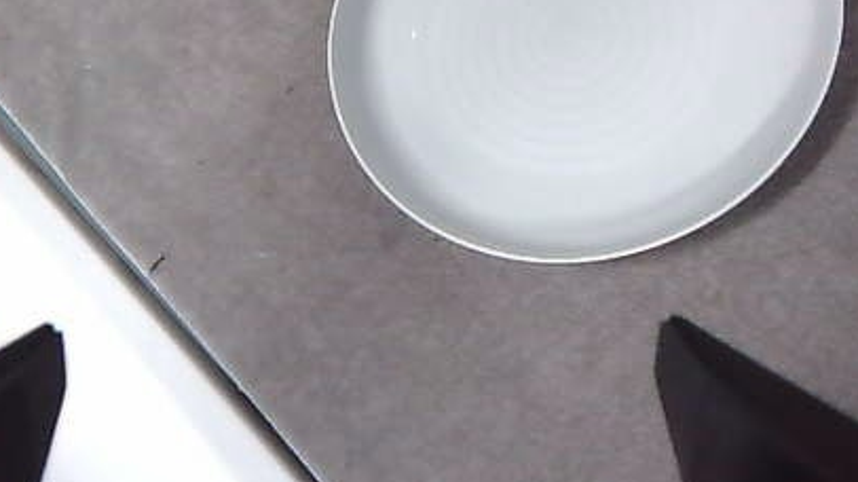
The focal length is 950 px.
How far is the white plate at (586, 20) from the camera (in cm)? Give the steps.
Physical size ≈ 18.4 cm
Opposite edges: (330, 30), (840, 30)
Apparent size = 840 - 330 = 510 px
Depth = focal length * physical size / apparent size = 950 * 18.4 / 510 = 34.3 cm
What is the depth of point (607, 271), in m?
0.33
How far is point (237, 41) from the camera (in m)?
0.42
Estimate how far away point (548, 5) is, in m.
0.37
